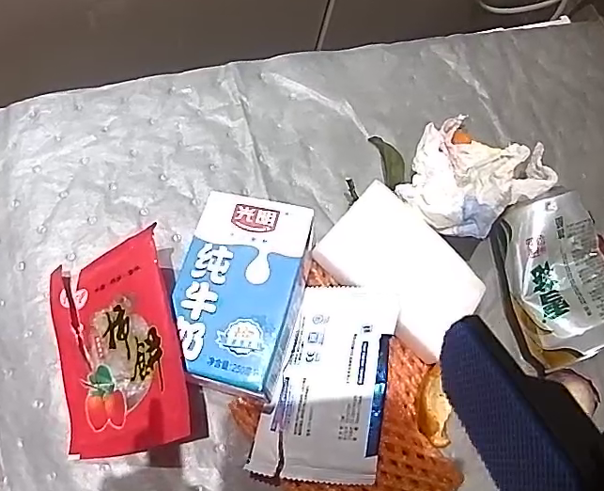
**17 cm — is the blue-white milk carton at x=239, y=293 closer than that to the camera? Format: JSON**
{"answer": false}

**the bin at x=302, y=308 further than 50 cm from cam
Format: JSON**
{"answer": null}

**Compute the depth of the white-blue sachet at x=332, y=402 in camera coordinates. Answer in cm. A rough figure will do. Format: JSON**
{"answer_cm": 31}

